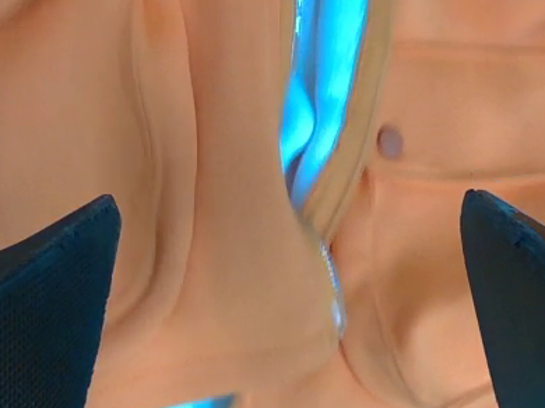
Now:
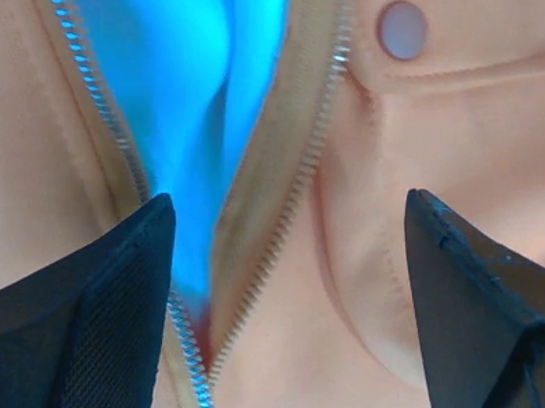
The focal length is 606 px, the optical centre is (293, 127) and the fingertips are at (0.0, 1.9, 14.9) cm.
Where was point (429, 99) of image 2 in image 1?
[401, 187]
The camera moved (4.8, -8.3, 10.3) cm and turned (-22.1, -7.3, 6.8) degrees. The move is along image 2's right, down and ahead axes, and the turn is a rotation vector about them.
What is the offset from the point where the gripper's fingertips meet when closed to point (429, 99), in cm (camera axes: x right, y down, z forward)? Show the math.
Same point in image 1: (401, 187)
Lens distortion: small
Without the rotation = (401, 187) rotated by (22.1, 7.3, -6.8) degrees = (482, -73)
Parallax in y = -73 − 99 = -172 px
Pixels from centre = -73 − 127 = -200 px
Depth = (focal length × move down − pixels from centre × move ahead) ÷ parallax = (606 × (-8.3) − (-200) × 10.3) ÷ (-172) = (-5029.8 − (-2060)) ÷ (-172) = -2969.8 ÷ (-172) = 17.3 cm
Right of the camera = (x − centre x) × depth ÷ focal length = (429 − 293) × 17.3 ÷ 606 = 3.9 cm
Down from the camera = (y − centre y) × depth ÷ focal length = (99 − 127) × 17.3 ÷ 606 = -0.8 cm
Offset = (right, down, depth) − fingertips = (3.9, -0.8, 17.3) − (0.0, 1.9, 14.9) = (3.9, -2.7, 2.4) cm
Between the fingers? no
